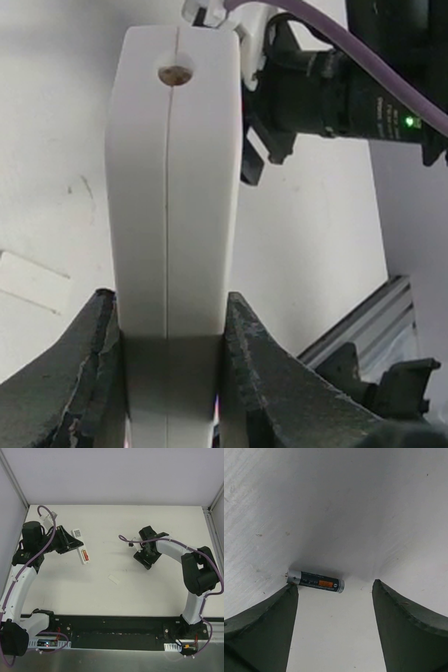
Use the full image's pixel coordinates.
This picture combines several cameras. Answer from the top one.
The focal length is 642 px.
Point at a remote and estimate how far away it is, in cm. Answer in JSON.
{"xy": [175, 194], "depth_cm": 9.3}
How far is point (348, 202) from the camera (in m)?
0.770
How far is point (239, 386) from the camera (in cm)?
9.3
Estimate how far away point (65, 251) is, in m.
0.439
